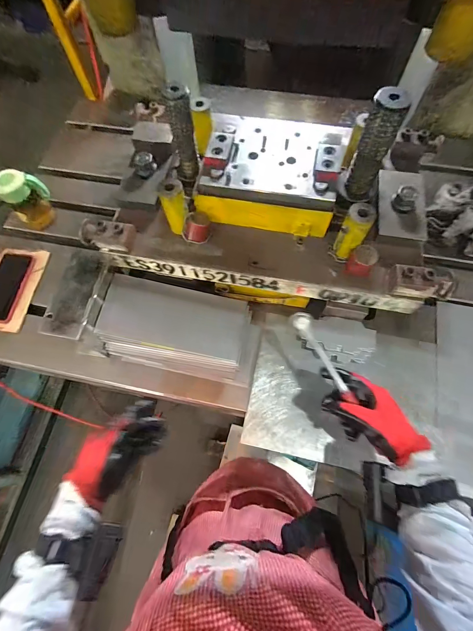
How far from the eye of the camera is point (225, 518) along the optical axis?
0.437 metres

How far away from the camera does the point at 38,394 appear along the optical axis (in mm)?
1440

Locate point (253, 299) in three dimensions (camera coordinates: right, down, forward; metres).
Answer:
(0.035, -0.032, 0.610)

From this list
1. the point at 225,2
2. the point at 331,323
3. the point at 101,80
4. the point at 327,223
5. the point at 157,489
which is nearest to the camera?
the point at 225,2

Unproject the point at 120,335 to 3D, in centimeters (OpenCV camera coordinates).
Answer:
(-22.4, 3.9, 58.1)

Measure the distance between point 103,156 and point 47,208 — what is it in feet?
1.146

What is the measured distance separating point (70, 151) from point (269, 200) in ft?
2.429

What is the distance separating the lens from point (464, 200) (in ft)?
2.211

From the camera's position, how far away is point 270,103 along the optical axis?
1225mm

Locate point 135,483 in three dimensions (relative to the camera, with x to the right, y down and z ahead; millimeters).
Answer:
(-435, 726, 1298)

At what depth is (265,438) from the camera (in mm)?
542

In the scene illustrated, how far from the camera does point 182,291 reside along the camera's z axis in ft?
1.984

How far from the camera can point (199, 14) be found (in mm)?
292

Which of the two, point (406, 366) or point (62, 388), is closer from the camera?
point (406, 366)

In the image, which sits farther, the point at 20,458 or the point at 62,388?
the point at 62,388

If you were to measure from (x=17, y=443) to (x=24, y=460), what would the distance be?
10.7 cm

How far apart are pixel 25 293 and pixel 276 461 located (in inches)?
42.37

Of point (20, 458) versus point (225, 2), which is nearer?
point (225, 2)

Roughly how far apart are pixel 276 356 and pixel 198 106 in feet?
1.615

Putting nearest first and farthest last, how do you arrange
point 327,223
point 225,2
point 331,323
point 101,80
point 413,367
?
point 225,2 → point 327,223 → point 413,367 → point 331,323 → point 101,80

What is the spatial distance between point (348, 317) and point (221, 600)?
1.522 ft

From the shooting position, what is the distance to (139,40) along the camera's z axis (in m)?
0.766

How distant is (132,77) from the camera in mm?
847
